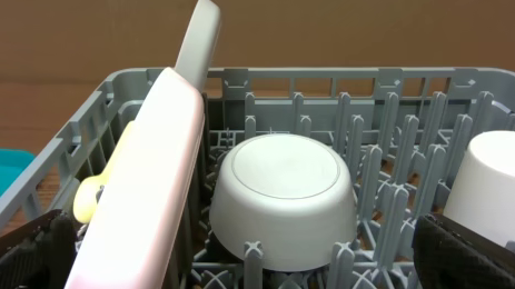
Robot, how far are your fingertips from the small white cup at x=509, y=196?
A: 21.5 centimeters
B: 91.9 centimeters
C: 190.0 centimeters
D: 44.4 centimeters
Answer: A
By how much, and which way, is the bowl at x=285, y=198 off to the side of the gripper?
A: right: 2.7 centimeters
B: left: 2.7 centimeters
Answer: A
How far is the bowl at x=285, y=198 from me, looking through this camera?
A: 48.7 centimeters
B: 34.2 centimeters
C: 24.1 centimeters
Answer: C
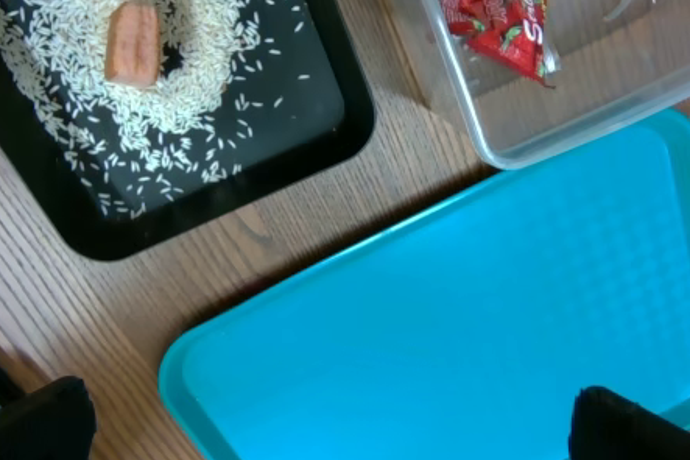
Robot, how far are your fingertips from the black tray at x=298, y=145?
A: 50.6 centimeters
B: 23.6 centimeters
C: 11.0 centimeters
Answer: B
By how much, and which way, is the teal tray at x=374, y=389 off to the side of the gripper?
A: left: 3.1 centimeters
B: right: 3.1 centimeters
Answer: B
How far is the teal tray at x=374, y=389 from me, looking through this camera?
A: 21.2 centimeters
B: 6.2 centimeters
C: 39.0 centimeters
D: 11.5 centimeters
Answer: C
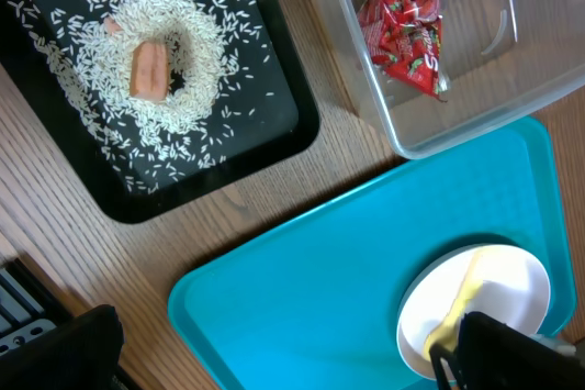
Robot, how far are your fingertips from the bowl at x=513, y=298?
A: 67.2 centimeters
B: 27.4 centimeters
C: 42.9 centimeters
Answer: C
By how much, and which way, is the teal tray at x=283, y=311 off to the side of the gripper?
Answer: Left: 0.8 centimeters.
How far is the teal tray at x=283, y=311 from me, looking through this camera?
A: 72.4 centimeters
B: 20.1 centimeters
C: 137.5 centimeters
D: 38.1 centimeters
Answer: D
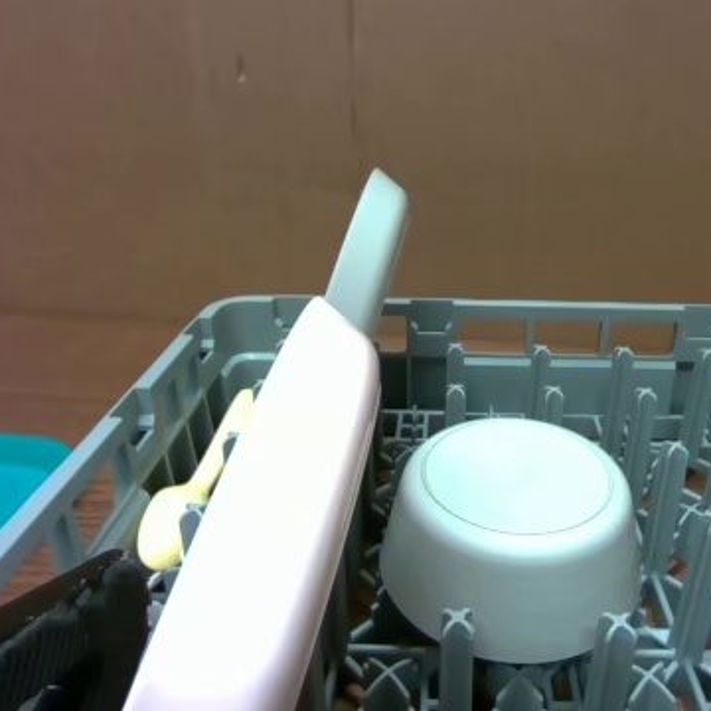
Robot, how far are your fingertips from the yellow utensil?
A: 12.6 centimeters
B: 25.9 centimeters
Answer: B
By how much, and which way, is the bowl at x=512, y=544 off to the side of the gripper?
A: left: 2.4 centimeters
B: right: 2.4 centimeters
Answer: B
How far is the bowl at x=512, y=544 from me, looking through this camera?
A: 42.1 centimeters
B: 23.8 centimeters
C: 131.5 centimeters
D: 74.4 centimeters
Answer: B
